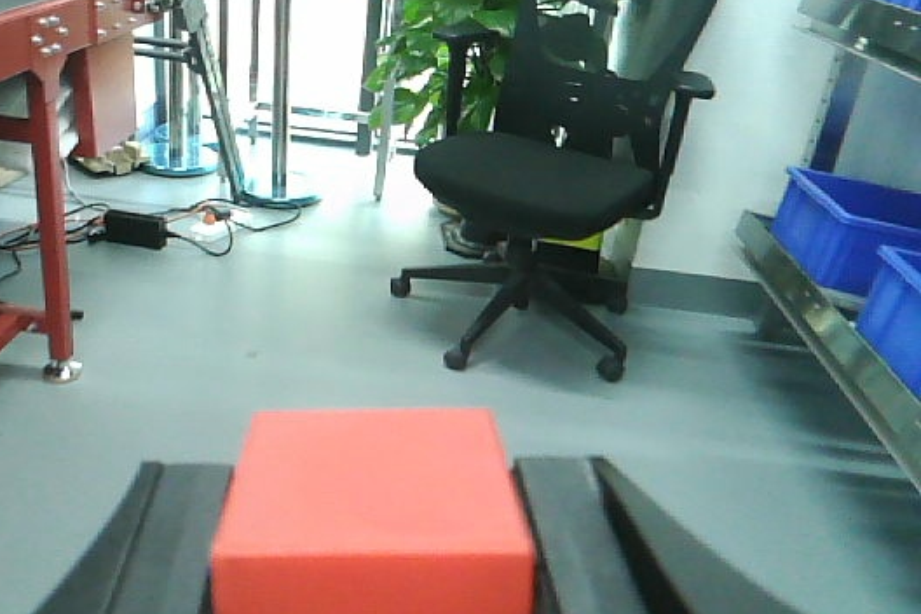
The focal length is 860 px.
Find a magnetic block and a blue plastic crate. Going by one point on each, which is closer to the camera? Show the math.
Magnetic block: pixel (372, 555), depth ≈ 8.7 cm
Blue plastic crate: pixel (888, 323), depth ≈ 149.7 cm
Comparison: 8.7 < 149.7
Answer: magnetic block
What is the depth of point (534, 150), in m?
2.153
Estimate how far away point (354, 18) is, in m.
3.419
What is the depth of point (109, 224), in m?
2.616
